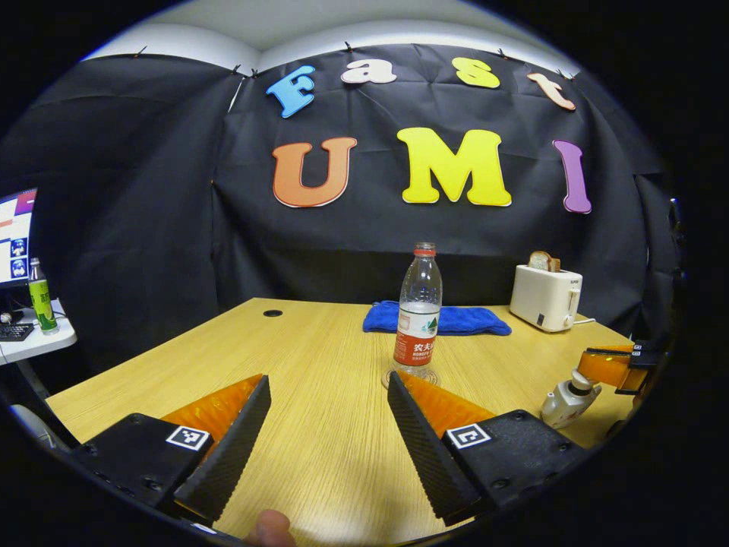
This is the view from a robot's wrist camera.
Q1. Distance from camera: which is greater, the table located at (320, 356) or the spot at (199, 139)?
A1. the spot at (199, 139)

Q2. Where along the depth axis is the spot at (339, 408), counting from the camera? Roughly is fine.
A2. ~237 millimeters

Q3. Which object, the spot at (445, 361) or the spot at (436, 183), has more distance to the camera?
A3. the spot at (436, 183)

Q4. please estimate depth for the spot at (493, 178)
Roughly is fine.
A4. ~592 millimeters

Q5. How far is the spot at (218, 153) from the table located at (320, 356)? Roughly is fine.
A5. ~884 millimeters

